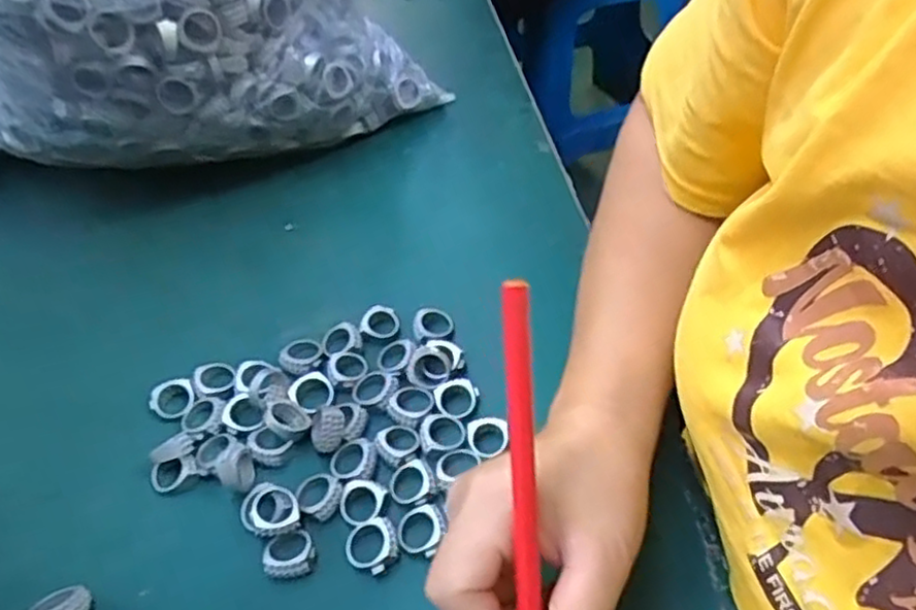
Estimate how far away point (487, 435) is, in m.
0.364
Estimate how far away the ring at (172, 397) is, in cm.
40.1
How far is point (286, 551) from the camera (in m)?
0.336
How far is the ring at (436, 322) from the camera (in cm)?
42.0
